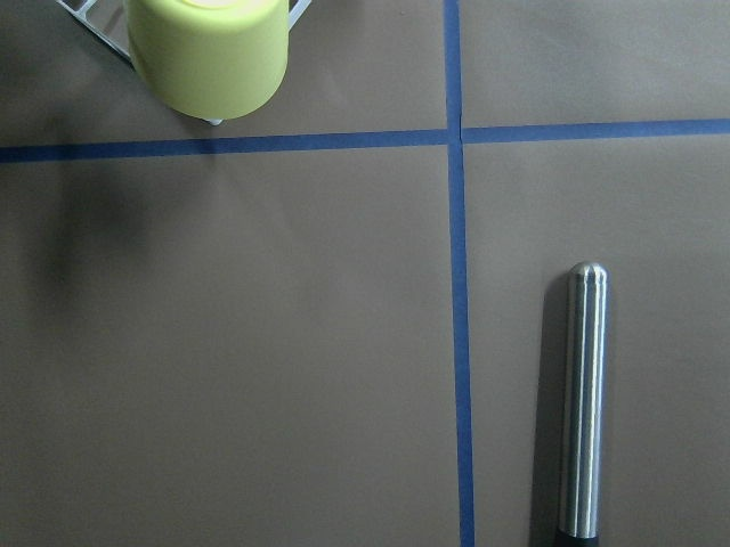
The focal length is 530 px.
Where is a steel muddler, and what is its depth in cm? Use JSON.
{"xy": [584, 399], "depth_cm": 33.8}
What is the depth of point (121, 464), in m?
0.35
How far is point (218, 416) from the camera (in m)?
0.35
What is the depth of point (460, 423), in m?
0.35
